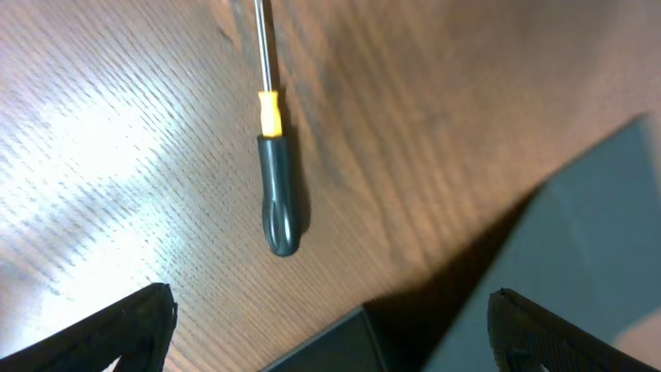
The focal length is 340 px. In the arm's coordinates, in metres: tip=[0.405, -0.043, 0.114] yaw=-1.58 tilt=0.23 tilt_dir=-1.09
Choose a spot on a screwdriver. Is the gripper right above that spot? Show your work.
Screwdriver: at (281, 220)
Going straight down, the gripper lands at: (295, 182)
Offset right in the picture ≈ -0.009 m
Offset up in the picture ≈ -0.021 m
Picture right, in the arm's axes = (cos(yaw), sin(yaw)) = (cos(-1.58), sin(-1.58)) = (-0.009, -1.000)
Picture up, in the arm's axes = (-sin(yaw), cos(yaw)) = (1.000, -0.009)
Move = offset right × picture right + offset up × picture up = -0.009 × (-0.009, -1.000) + (-0.021) × (1.000, -0.009) = (-0.021, 0.009) m
Goal = tip + move = (0.405, -0.043) + (-0.021, 0.009) = (0.384, -0.034) m
Length of the move = √((-0.021)² + 0.009²) = 0.023 m
Lined up (within 0.02 m)? 0.023 ≥ 0.02, so no
